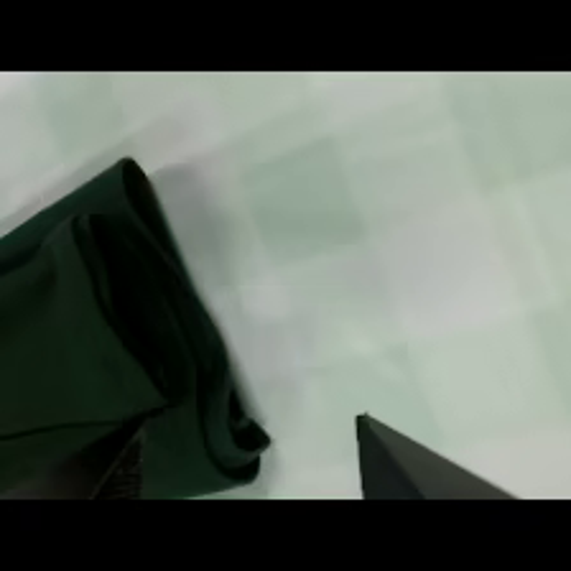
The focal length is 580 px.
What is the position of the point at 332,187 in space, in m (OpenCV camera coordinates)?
(0.031, -0.048, 0.215)

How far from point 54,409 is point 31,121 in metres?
0.133

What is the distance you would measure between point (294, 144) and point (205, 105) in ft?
0.138

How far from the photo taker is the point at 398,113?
201mm

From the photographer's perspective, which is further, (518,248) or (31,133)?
(31,133)

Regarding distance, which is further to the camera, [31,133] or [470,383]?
[31,133]

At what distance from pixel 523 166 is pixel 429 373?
7.5 centimetres

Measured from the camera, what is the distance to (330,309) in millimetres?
221

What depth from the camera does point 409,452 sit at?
0.161 meters

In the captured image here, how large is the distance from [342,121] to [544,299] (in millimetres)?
92

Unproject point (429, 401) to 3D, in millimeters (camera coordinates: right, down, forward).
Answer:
(65, 30, 210)

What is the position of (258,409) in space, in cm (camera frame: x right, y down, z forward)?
(0.5, 3.8, 24.2)

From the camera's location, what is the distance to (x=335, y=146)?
21.4cm

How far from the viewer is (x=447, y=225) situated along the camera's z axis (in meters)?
0.200

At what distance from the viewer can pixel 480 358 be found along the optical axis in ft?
0.660

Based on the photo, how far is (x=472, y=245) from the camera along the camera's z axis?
0.647 ft

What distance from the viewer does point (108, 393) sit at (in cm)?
24.6

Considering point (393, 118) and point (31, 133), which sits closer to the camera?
point (393, 118)

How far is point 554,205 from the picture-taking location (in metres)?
0.185

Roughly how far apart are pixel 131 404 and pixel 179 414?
2.0cm

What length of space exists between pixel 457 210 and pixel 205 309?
10.6cm
